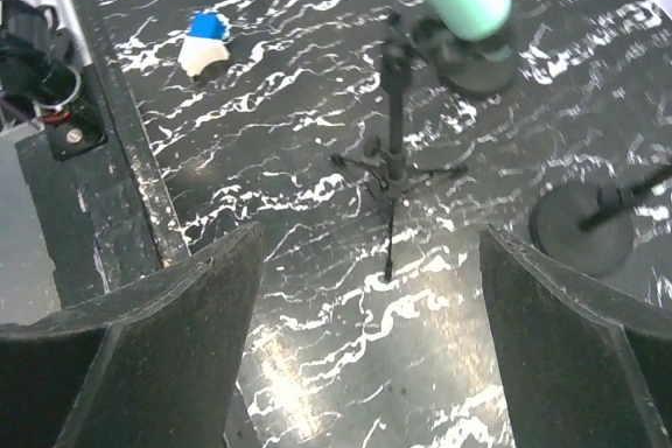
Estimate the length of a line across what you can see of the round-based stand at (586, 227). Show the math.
Real span ≈ 12.0 cm
Endpoints: (538, 203), (632, 250)
Apparent span = √((632 − 538)² + (250 − 203)²) = 105 px
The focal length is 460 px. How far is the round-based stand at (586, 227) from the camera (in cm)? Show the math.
Distance = focal length × real span ÷ apparent span = 460 × 12.0 ÷ 105 = 52.6 cm
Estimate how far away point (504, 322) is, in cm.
12.0
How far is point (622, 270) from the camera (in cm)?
51.8
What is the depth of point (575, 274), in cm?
10.0
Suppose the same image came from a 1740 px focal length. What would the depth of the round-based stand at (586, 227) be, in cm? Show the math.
Distance = focal length × real span ÷ apparent span = 1740 × 12.0 ÷ 105 = 198.9 cm
